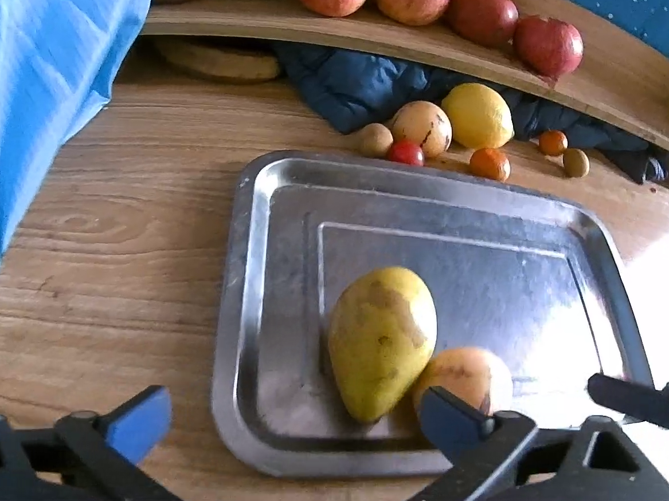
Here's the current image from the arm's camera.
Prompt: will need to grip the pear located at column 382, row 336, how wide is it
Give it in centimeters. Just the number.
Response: 4.9

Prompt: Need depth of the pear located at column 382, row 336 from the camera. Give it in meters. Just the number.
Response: 0.180

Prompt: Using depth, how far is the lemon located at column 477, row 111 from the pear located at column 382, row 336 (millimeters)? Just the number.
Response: 229

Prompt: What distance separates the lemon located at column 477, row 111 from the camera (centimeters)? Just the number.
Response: 29.8

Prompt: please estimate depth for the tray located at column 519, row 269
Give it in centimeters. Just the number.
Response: 26.9

